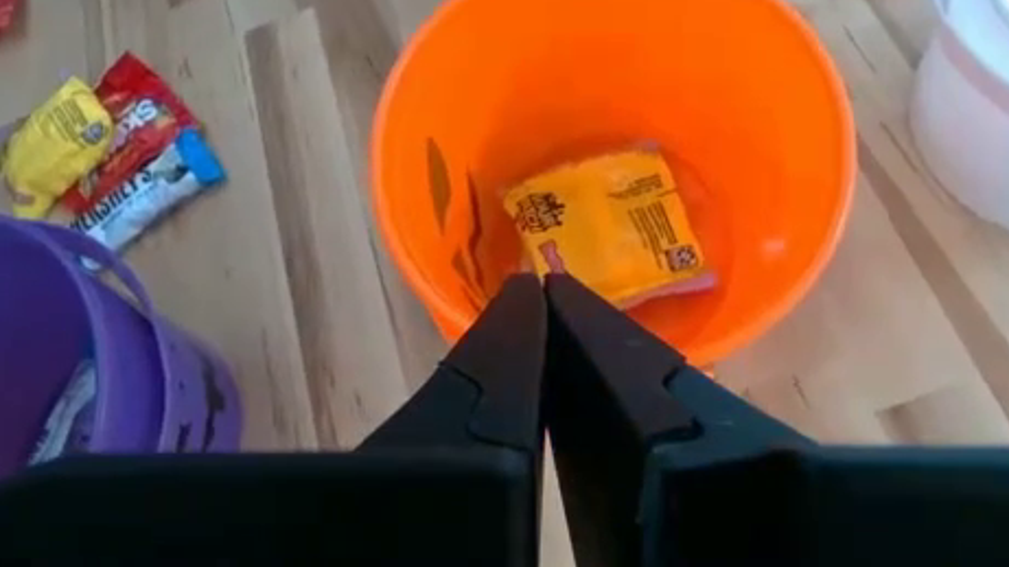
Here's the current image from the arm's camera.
The image puts the orange cup at a depth of 0.28 m.
For the yellow candy at pixel (58, 145), the width is 0.04 m.
Judging from the image, the yellow candy at pixel (58, 145) is about 0.06 m long.
